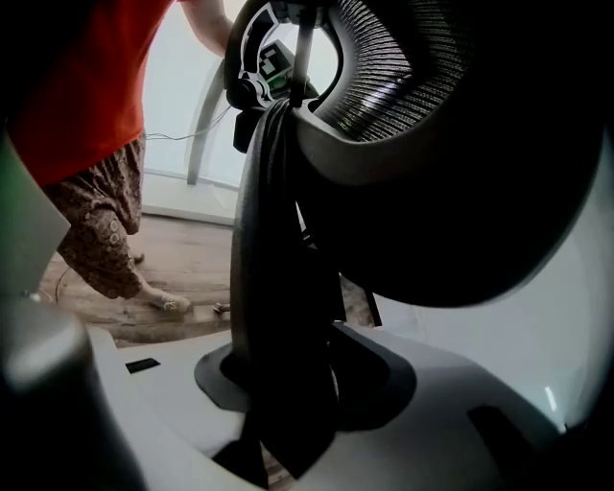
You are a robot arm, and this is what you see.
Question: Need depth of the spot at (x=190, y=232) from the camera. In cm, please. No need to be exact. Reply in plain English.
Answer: The spot at (x=190, y=232) has a depth from the camera of 83 centimetres.

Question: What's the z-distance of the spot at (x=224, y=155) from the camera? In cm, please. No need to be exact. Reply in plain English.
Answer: From the viewpoint of this photo, the spot at (x=224, y=155) is 90 centimetres away.

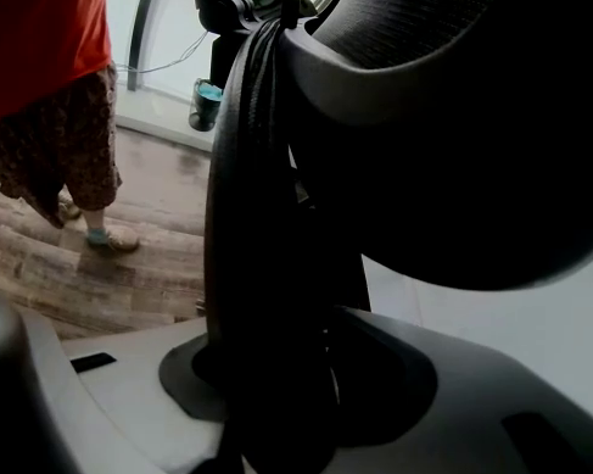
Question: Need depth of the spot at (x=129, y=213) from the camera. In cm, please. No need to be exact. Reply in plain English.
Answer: The spot at (x=129, y=213) has a depth from the camera of 74 centimetres.

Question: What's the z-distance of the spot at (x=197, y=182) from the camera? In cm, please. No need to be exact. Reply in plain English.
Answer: From the viewpoint of this photo, the spot at (x=197, y=182) is 102 centimetres away.

